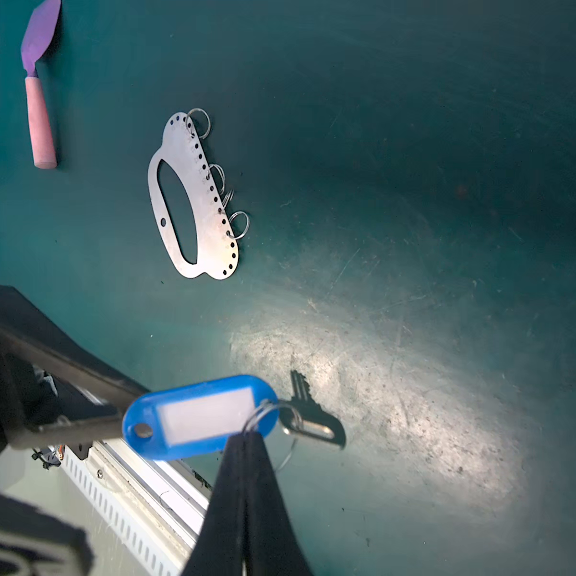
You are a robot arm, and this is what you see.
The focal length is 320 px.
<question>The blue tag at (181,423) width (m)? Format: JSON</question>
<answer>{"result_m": 0.021}</answer>
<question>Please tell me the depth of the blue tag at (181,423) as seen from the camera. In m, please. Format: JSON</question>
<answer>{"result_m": 0.099}</answer>
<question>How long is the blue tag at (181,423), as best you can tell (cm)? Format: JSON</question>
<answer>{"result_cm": 4.2}</answer>
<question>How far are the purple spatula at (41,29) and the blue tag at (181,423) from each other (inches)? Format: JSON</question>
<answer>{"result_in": 19.9}</answer>
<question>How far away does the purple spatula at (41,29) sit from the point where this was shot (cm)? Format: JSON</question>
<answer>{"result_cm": 40.9}</answer>
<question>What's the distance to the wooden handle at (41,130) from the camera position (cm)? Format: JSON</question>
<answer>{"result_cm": 40.4}</answer>
